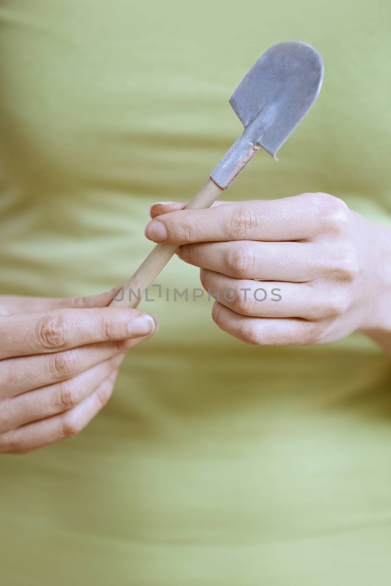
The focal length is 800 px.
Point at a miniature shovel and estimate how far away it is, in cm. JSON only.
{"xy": [262, 127], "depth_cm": 34.8}
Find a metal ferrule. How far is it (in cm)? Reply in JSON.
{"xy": [234, 161], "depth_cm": 34.9}
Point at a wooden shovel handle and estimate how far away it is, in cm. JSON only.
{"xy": [162, 253], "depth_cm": 36.5}
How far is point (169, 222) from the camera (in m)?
0.348
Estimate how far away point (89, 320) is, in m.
0.366
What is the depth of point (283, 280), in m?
0.352
